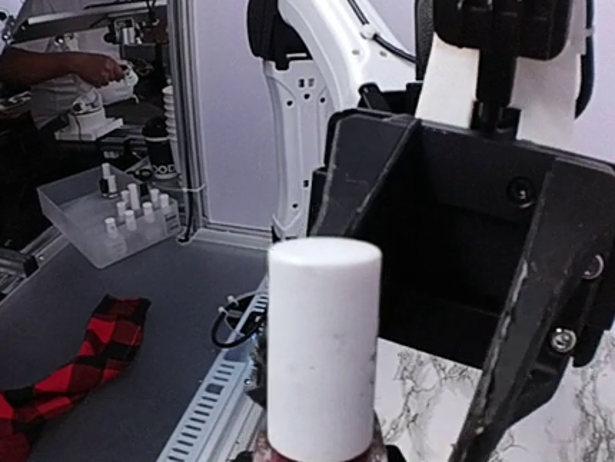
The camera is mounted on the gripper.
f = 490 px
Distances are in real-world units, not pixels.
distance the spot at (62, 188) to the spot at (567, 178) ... 39 in.
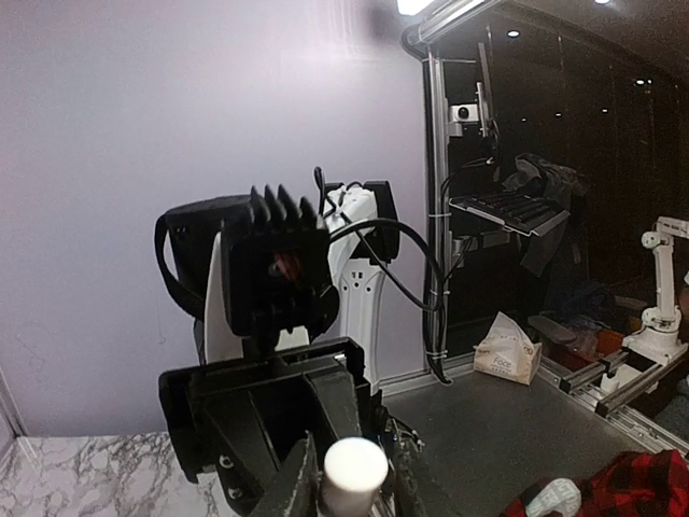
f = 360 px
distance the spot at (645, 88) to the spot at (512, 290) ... 61 in.
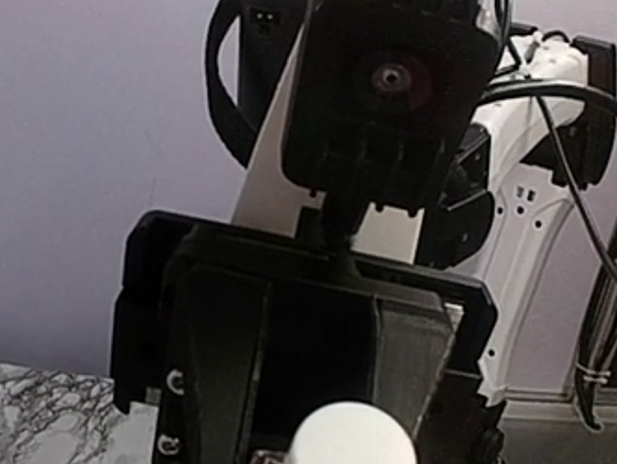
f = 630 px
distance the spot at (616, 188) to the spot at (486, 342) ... 24 in.
